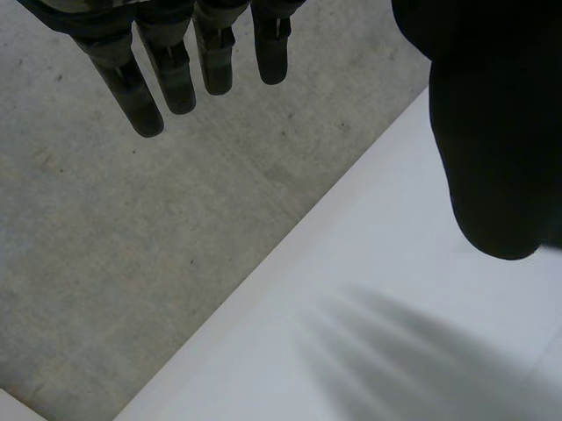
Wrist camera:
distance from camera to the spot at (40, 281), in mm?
Close to 591 mm.
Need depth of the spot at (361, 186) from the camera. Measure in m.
I'd say 0.586 m.
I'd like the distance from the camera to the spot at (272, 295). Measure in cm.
About 51.0 cm.
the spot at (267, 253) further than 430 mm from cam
yes
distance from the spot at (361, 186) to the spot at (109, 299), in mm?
Estimated: 493 mm.
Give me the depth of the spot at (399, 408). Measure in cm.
Estimated at 21.5 cm.
